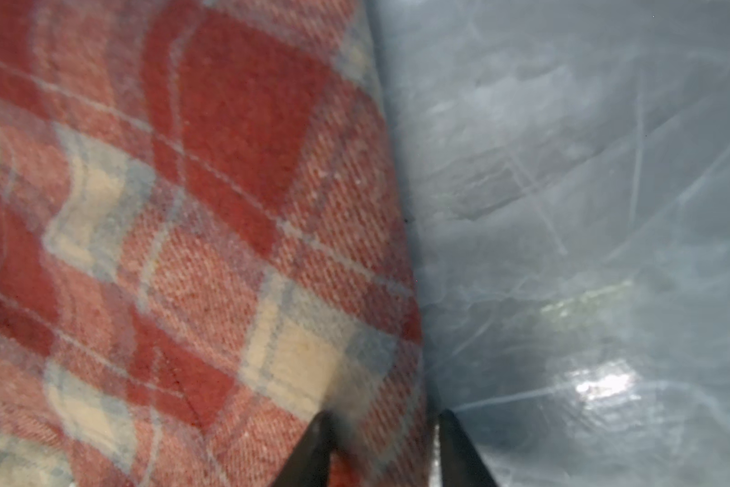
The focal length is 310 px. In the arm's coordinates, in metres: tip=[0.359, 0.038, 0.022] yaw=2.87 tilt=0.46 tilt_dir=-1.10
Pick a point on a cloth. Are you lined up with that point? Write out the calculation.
Cloth: at (187, 296)
Where the gripper would land: (380, 426)
Gap right in the picture ≈ -0.061 m
Gap up in the picture ≈ 0.037 m
Picture right, in the arm's axes = (cos(yaw), sin(yaw)) = (cos(2.87), sin(2.87)) = (-0.963, 0.268)
Picture up, in the arm's axes = (-sin(yaw), cos(yaw)) = (-0.268, -0.963)
Move = gap right × picture right + gap up × picture up = -0.061 × (-0.963, 0.268) + 0.037 × (-0.268, -0.963) = (0.049, -0.052) m
New position = tip + move = (0.359, 0.038) + (0.049, -0.052) = (0.408, -0.014) m
Length of the move = √(0.049² + (-0.052)²) = 0.071 m
Lined up (within 0.02 m)? 0.071 ≥ 0.02, so no
